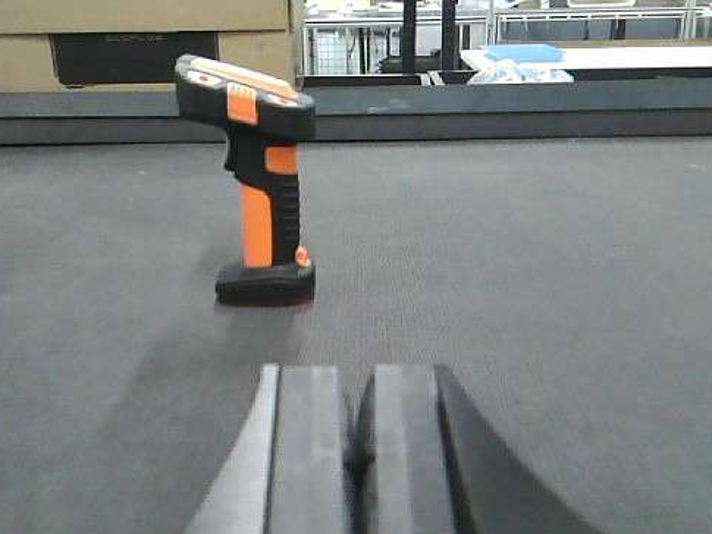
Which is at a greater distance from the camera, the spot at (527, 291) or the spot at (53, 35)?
The spot at (53, 35).
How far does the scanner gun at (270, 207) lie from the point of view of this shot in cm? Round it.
Roughly 50 cm.
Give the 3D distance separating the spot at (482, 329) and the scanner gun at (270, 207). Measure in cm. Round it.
Roughly 17 cm.
